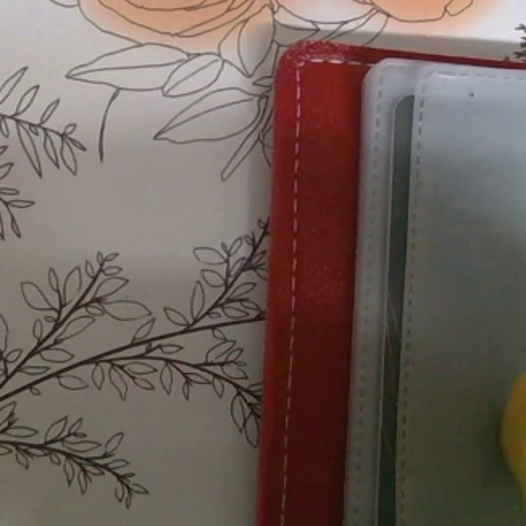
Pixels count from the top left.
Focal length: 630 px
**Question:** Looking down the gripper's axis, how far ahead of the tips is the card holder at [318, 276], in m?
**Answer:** 0.010 m

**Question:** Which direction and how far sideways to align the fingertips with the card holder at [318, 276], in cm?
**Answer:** right 1.7 cm

